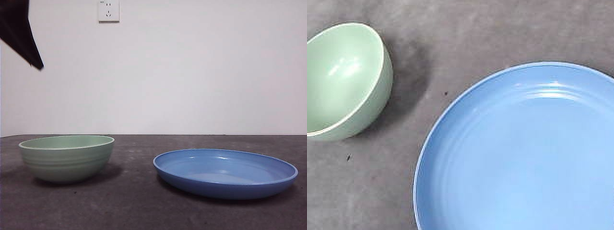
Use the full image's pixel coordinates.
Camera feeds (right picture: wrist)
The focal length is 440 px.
The straight-line distance between the bowl at (331, 82) and the plate at (542, 181) is 27.3cm.
The range from the camera to the spot at (522, 91) is 39.2cm.
The estimated depth of the plate at (542, 181) from the camera is 35.6cm.
